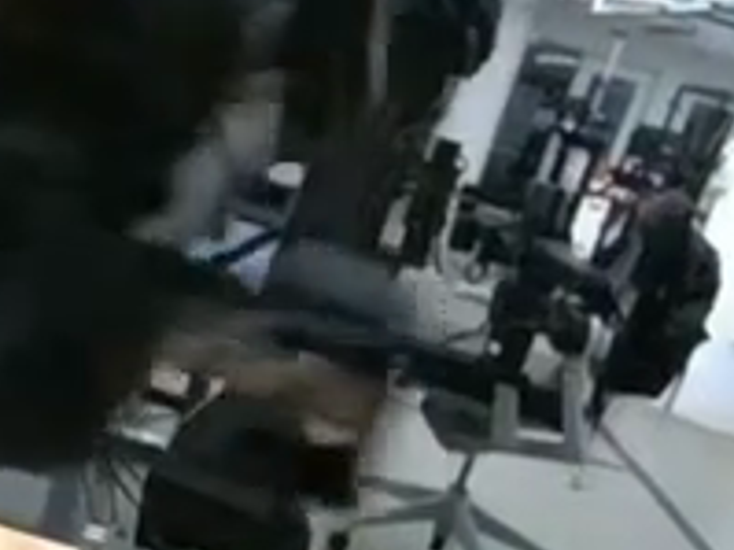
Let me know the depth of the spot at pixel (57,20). 25.5 cm
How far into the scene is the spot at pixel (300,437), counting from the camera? 27.4 cm
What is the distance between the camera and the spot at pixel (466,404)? 304.9 cm
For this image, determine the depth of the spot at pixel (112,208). 26.2 cm
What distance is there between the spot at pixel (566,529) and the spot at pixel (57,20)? 385.1 cm
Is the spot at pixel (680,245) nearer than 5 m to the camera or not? yep
